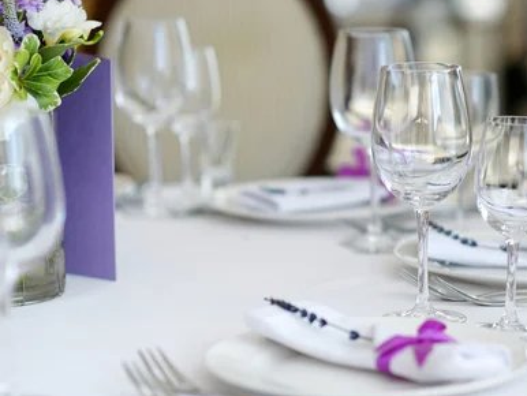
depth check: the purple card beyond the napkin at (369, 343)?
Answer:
yes
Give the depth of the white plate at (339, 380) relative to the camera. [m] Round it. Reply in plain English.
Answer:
Seen from the camera, the white plate at (339, 380) lies at a depth of 1.3 meters.
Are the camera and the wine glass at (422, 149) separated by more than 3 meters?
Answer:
no
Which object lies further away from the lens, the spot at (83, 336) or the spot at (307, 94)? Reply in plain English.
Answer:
Between the spot at (307, 94) and the spot at (83, 336), the one that lies farther from the camera is the spot at (307, 94).
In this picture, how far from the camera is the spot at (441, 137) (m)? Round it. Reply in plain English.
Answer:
The distance between the camera and the spot at (441, 137) comes out to 1.5 meters.
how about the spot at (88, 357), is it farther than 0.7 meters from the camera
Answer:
yes
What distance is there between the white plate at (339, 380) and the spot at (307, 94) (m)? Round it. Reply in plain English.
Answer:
The white plate at (339, 380) and the spot at (307, 94) sit about 1.6 meters from each other.
